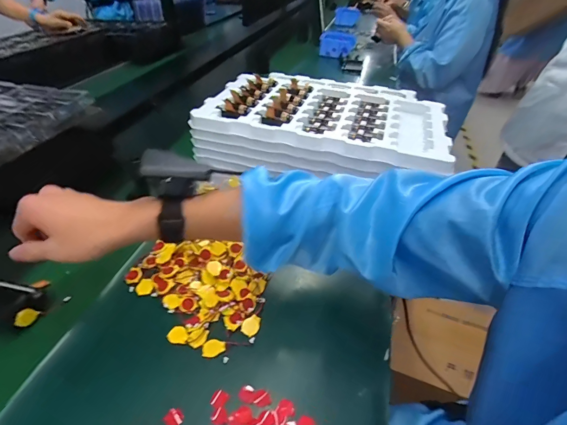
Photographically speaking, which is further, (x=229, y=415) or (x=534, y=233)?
(x=229, y=415)

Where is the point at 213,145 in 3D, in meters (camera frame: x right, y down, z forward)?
(-0.122, -0.116, 0.562)

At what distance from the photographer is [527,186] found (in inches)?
9.38

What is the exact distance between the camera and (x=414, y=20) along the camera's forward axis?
1378mm

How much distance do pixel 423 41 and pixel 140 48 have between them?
0.965m

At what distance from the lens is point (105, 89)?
1119mm

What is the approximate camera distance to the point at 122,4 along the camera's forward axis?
163.3 cm

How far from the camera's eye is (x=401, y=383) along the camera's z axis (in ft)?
2.700

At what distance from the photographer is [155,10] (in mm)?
1518

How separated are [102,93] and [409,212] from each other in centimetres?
118.7

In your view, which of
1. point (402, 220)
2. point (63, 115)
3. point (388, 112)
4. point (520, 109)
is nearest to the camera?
point (402, 220)

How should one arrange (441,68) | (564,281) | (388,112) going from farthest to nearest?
(441,68)
(388,112)
(564,281)

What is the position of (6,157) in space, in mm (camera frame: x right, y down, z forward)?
(-517, -102, 603)

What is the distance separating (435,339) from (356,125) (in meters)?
0.664

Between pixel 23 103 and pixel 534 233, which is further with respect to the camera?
pixel 23 103

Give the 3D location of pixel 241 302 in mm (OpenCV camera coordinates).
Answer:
(-51, 112, 400)

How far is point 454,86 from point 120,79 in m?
1.145

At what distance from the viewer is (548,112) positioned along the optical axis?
0.754 meters

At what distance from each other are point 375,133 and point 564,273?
36.7 cm

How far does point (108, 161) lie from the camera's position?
2.318 ft

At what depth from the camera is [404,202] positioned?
0.973 feet

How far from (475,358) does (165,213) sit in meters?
0.904

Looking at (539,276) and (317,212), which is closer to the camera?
(539,276)
